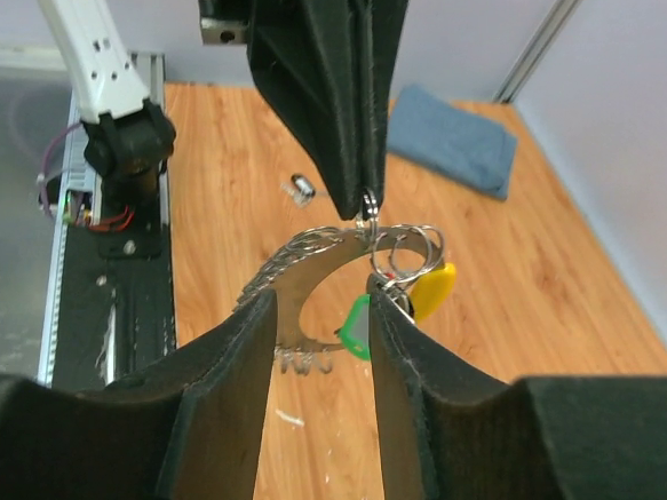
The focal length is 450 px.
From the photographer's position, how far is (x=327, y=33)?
0.453 feet

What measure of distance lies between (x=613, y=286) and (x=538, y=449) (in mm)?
827

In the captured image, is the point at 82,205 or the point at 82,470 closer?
the point at 82,470

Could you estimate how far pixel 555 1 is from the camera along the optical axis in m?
0.83

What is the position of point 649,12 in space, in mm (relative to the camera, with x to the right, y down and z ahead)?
(508, -383, 694)

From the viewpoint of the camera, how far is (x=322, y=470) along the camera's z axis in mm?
463

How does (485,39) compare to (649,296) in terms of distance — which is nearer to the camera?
(649,296)

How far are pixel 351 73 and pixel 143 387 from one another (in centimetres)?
11.5

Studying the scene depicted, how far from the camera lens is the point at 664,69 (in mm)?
678

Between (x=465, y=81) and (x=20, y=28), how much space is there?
2.654 feet

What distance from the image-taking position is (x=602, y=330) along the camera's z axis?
66.5cm

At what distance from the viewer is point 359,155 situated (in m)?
0.15

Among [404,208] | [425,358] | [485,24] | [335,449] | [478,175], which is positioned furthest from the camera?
[485,24]

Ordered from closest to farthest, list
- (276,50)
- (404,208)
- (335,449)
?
(276,50), (335,449), (404,208)

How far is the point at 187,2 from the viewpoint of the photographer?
0.69 meters

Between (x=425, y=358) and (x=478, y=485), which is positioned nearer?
(x=478, y=485)

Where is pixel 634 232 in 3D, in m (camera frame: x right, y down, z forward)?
(0.512, -0.029, 0.742)

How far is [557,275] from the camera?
0.70m

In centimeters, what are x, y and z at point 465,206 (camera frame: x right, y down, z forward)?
(22.1, -7.3, 74.1)

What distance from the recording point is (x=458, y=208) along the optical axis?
2.404 feet

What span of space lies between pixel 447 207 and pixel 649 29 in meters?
0.43

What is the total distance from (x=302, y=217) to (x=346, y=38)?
0.50 meters

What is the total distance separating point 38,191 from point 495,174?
68.8cm
